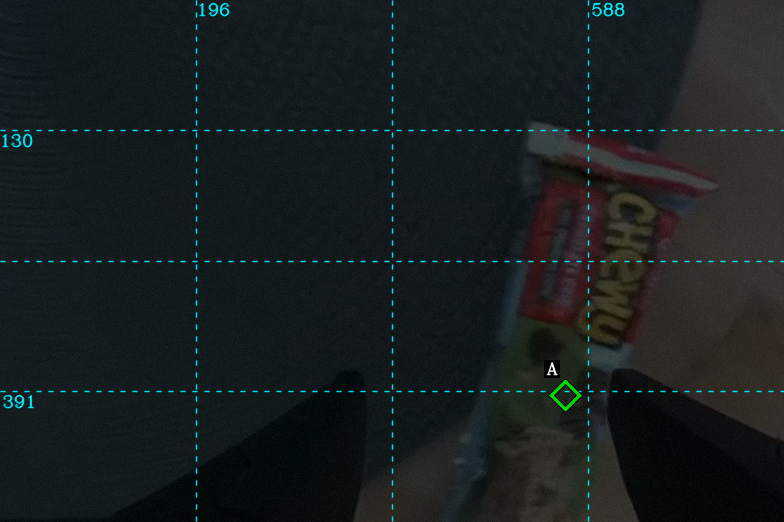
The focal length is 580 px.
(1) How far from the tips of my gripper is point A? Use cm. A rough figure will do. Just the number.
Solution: 2
